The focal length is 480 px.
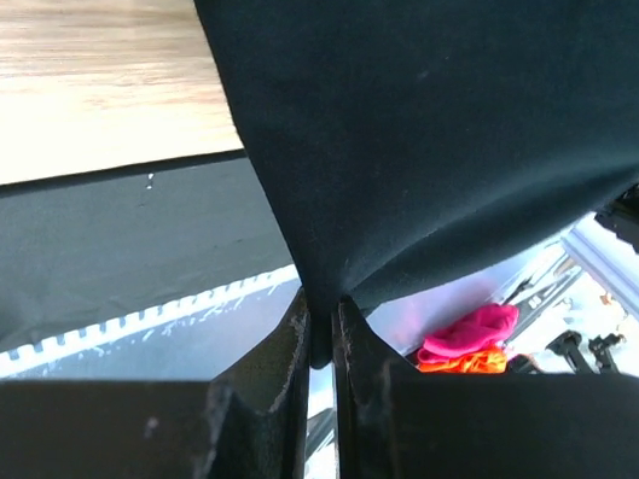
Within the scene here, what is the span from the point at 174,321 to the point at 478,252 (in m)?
0.20

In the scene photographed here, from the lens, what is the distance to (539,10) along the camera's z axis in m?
0.19

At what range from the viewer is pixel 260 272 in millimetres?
318

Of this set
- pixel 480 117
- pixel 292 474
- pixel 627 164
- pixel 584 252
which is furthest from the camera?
pixel 584 252

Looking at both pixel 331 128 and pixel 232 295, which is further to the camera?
pixel 232 295

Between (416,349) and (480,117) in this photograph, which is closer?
(480,117)

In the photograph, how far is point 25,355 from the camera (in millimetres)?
250

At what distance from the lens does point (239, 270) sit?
0.30m

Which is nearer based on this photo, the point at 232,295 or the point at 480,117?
the point at 480,117

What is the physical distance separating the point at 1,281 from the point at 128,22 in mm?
126

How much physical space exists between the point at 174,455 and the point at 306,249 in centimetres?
11.0

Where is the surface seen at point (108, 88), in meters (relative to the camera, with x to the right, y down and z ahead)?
(-0.075, -0.054, 0.171)

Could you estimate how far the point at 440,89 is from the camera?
0.18 metres

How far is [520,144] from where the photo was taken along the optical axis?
20.0 centimetres

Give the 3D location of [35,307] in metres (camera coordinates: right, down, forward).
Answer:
(-0.135, 0.032, 0.229)

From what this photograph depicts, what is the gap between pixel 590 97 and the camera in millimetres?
210

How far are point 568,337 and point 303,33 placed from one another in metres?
1.42

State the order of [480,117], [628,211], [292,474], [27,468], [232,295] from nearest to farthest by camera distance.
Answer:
[27,468] < [292,474] < [480,117] < [232,295] < [628,211]

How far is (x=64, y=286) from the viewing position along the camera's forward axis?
0.23 meters

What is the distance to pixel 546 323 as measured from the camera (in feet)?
4.51

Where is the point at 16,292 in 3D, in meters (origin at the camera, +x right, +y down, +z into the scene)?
(-0.136, 0.024, 0.215)

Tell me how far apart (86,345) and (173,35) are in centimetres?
18.7

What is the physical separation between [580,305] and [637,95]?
1.27 meters
